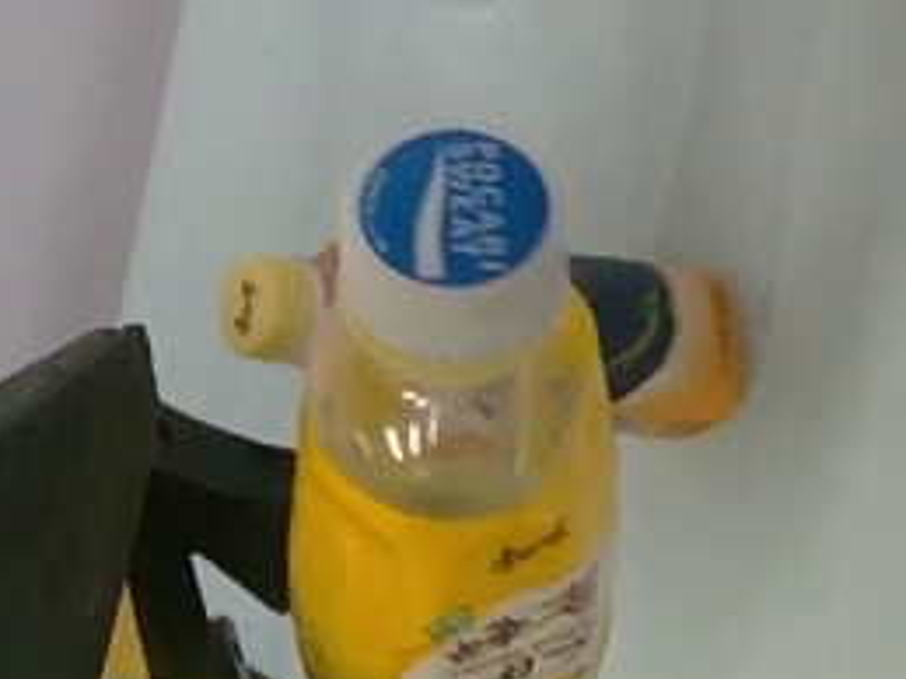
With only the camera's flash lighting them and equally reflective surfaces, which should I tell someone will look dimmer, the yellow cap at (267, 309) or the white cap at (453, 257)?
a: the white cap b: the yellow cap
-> b: the yellow cap
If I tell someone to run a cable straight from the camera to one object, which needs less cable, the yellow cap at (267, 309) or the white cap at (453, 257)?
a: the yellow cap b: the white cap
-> b: the white cap
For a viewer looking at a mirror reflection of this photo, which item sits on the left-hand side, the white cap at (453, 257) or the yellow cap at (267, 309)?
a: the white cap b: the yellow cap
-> a: the white cap
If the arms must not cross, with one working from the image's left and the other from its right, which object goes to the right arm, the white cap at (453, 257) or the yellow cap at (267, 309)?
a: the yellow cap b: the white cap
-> b: the white cap
